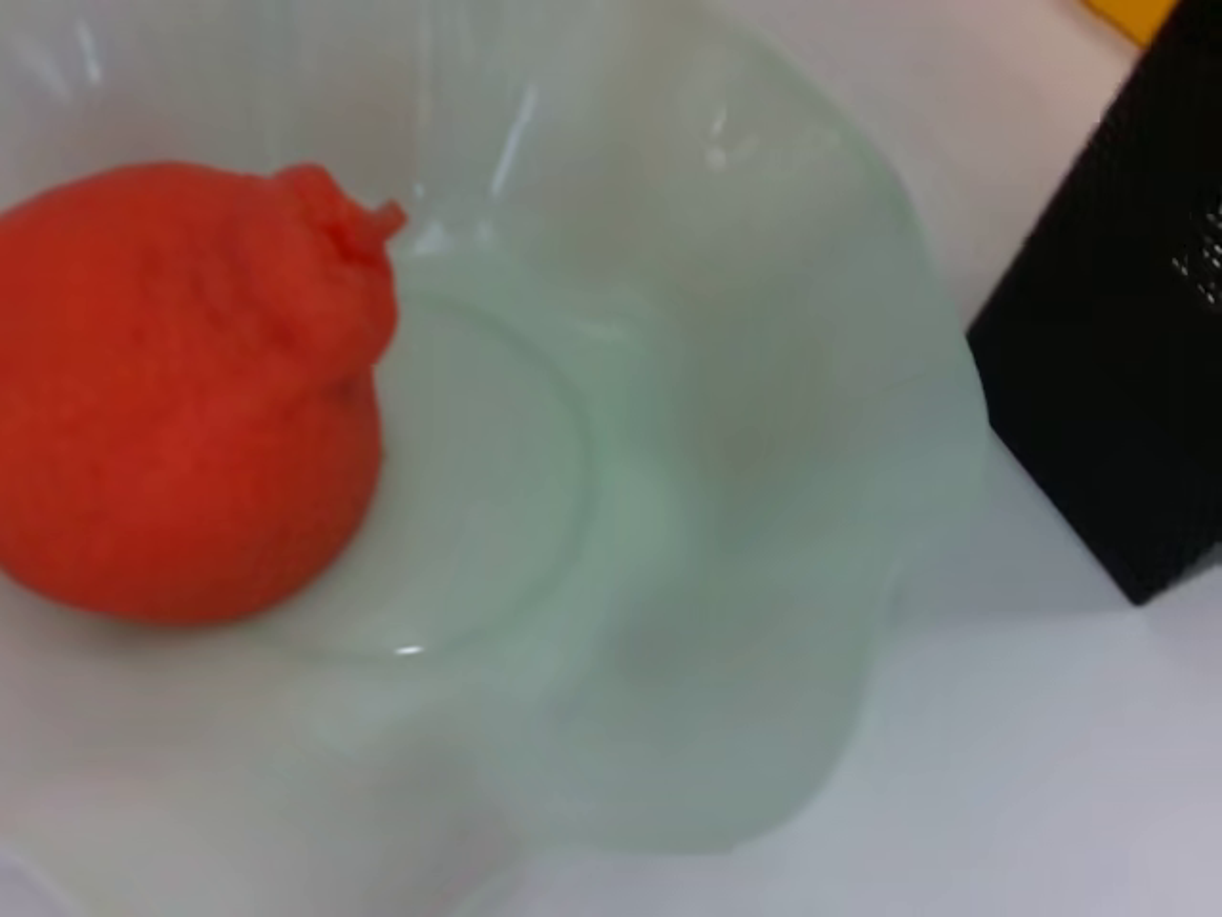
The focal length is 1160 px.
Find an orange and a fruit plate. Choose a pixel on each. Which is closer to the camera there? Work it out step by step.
Orange: at (182, 390), depth ~ 18.7 cm
Fruit plate: at (900, 383), depth ~ 21.9 cm
Comparison: 18.7 < 21.9
Closer: orange
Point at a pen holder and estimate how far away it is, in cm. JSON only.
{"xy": [1127, 383], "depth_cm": 22.6}
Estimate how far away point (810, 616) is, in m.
0.204
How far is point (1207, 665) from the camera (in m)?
0.252
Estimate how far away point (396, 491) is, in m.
0.244
